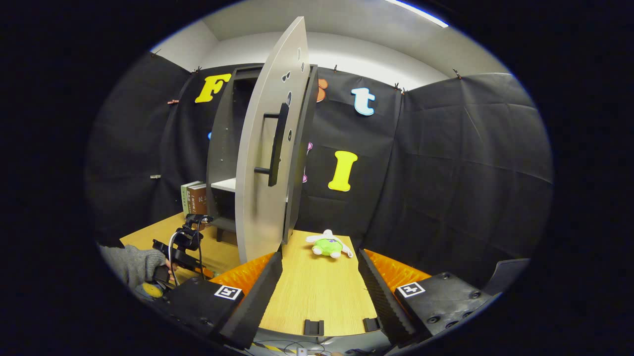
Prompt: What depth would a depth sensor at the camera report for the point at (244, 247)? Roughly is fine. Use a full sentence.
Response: The image puts the point at (244, 247) at a depth of 219 mm.

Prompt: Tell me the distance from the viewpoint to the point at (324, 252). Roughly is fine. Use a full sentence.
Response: The camera sees the point at (324, 252) at a depth of 688 mm.

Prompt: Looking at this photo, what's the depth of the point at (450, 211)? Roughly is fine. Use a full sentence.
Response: The depth of the point at (450, 211) is 554 mm.

